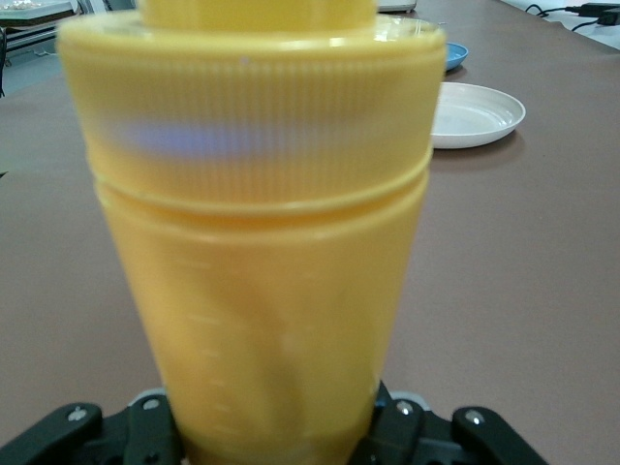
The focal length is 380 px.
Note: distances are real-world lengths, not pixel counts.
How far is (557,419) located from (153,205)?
21.5 cm

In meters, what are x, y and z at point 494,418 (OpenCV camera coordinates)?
(0.052, 0.052, 0.106)

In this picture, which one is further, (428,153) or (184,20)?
(428,153)

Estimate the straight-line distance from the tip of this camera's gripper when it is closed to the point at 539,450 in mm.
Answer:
125

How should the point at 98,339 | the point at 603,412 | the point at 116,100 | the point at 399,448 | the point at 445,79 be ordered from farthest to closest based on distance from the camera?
the point at 445,79, the point at 98,339, the point at 603,412, the point at 399,448, the point at 116,100

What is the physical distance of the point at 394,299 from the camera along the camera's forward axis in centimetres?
11.2

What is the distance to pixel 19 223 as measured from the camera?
1.174 ft

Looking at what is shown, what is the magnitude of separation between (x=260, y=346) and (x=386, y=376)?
15.4cm

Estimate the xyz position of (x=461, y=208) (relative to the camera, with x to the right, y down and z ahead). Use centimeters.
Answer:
(13.3, -2.3, 33.3)

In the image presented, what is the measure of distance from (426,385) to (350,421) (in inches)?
4.75

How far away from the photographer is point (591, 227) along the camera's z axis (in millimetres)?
302

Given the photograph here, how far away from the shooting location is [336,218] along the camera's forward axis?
0.225 ft

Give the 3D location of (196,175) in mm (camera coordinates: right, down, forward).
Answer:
(-19, -10, 62)

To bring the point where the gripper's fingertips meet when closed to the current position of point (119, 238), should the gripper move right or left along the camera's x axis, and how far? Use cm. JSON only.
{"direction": "left", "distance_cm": 2.9}

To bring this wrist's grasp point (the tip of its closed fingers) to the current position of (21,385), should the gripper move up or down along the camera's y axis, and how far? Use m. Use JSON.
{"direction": "down", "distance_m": 0.029}

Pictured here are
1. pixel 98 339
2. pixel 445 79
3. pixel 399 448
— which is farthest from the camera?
pixel 445 79

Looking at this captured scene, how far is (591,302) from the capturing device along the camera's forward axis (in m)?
0.241

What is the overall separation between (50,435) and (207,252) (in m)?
0.078

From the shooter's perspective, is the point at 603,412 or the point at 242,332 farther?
the point at 603,412

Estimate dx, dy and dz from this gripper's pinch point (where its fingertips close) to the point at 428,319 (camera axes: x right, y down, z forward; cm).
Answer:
(8.5, -0.5, 7.5)

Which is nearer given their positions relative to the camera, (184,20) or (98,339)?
(184,20)

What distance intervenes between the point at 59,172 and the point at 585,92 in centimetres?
73.0

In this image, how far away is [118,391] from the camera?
0.211 m

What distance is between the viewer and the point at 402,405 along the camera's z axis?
0.371ft

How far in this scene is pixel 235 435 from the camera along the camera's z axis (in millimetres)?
92

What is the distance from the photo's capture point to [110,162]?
2.61 inches

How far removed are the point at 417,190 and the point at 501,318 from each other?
181 mm
